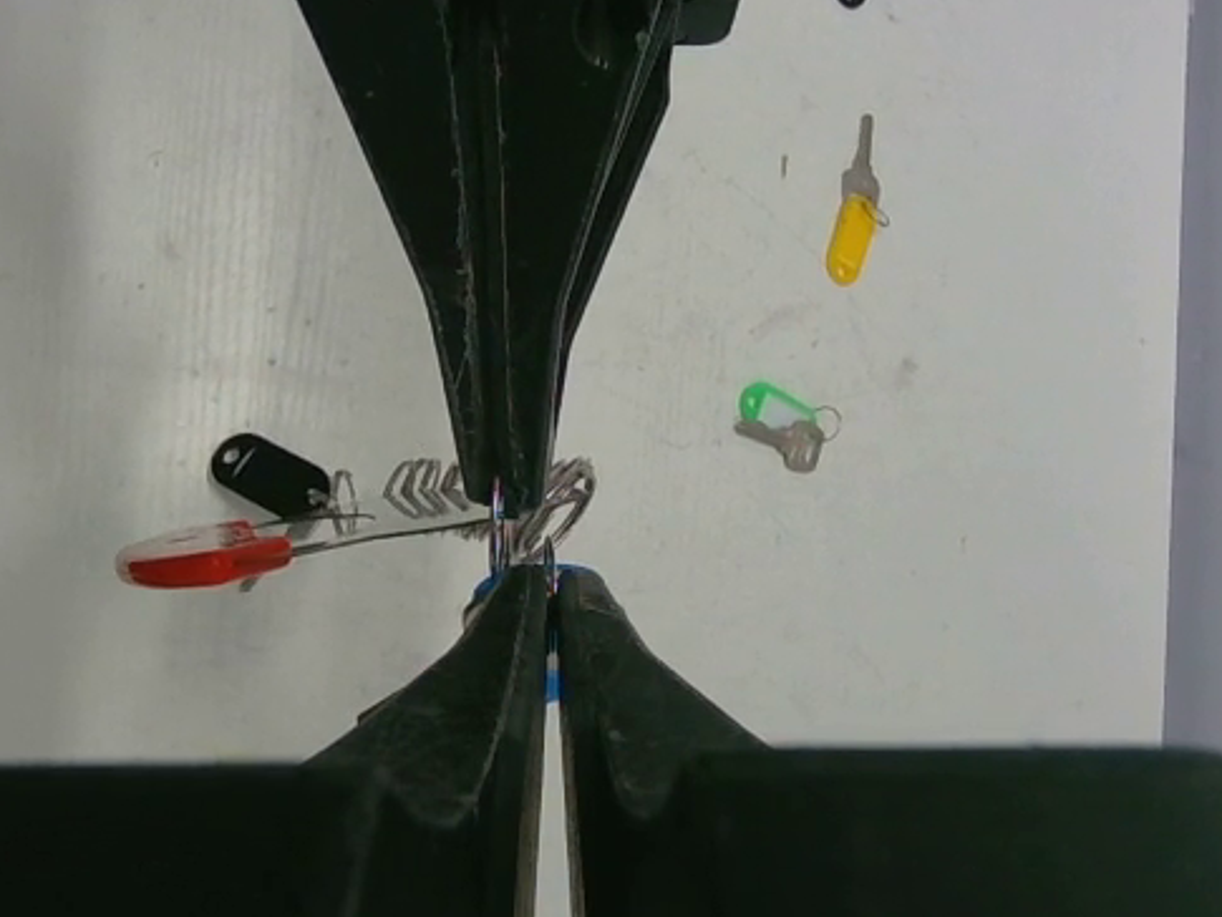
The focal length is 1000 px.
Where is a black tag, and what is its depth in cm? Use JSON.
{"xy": [273, 469], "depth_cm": 36.1}
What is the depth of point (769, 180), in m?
0.489
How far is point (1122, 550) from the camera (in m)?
0.626
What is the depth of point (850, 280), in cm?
51.5
